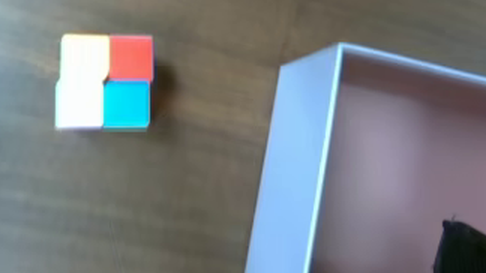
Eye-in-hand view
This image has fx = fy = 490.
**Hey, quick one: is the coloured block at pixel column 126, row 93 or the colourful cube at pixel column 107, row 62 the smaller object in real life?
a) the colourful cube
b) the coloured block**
b

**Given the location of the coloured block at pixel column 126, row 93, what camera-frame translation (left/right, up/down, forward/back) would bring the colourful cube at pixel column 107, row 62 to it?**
1.0cm to the right, 1.7cm down and 0.1cm forward

